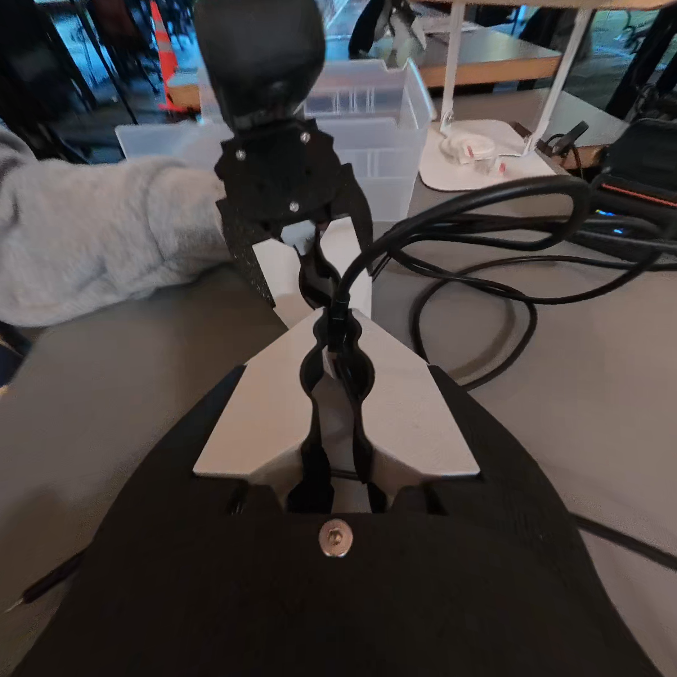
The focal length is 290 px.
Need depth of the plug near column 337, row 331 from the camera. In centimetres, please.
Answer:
14.1cm
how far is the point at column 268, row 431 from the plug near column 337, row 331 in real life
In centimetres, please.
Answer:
7.4cm
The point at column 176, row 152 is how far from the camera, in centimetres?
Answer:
27.8cm
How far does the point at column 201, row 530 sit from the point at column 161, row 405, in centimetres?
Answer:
18.5cm
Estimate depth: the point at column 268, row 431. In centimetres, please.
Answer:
7.4cm
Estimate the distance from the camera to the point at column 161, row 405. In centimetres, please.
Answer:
20.6cm
